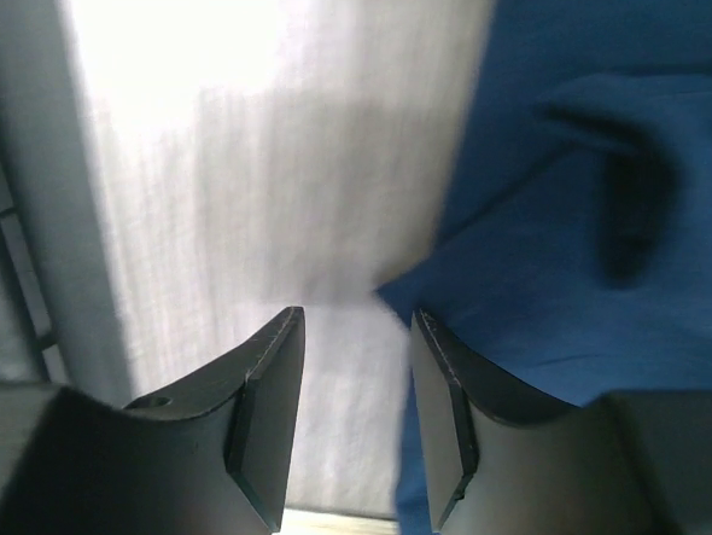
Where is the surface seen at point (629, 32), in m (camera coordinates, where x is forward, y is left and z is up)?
(0.102, -0.061, 0.052)

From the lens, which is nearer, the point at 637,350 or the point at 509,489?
the point at 509,489

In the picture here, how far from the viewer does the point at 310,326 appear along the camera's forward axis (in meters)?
0.167

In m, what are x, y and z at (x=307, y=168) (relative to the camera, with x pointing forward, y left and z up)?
(0.133, 0.014, 0.028)

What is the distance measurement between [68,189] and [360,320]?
10.1 cm

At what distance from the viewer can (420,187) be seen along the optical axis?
13.5cm

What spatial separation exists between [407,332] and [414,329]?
30 millimetres

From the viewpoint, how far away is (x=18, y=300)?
0.170 meters

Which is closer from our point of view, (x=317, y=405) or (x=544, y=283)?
(x=544, y=283)

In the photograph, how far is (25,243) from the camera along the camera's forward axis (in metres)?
0.156

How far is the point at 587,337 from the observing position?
0.494ft

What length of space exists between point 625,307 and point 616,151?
0.164ft

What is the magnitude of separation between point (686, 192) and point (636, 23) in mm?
43

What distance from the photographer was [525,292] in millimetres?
144

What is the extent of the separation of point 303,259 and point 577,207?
0.269 ft

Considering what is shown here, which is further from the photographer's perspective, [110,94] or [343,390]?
[343,390]

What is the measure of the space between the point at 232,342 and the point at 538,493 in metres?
0.139

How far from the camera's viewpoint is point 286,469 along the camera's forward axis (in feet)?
0.384

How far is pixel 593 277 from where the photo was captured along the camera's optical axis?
13.7 centimetres

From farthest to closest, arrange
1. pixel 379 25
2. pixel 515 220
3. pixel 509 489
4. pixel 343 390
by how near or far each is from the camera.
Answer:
pixel 343 390 → pixel 515 220 → pixel 379 25 → pixel 509 489

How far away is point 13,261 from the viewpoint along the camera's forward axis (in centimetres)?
16.2

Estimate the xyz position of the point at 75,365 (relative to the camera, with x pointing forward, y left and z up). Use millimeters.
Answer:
(189, 112, -39)

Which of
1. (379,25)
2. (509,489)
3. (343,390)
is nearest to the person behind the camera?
(509,489)
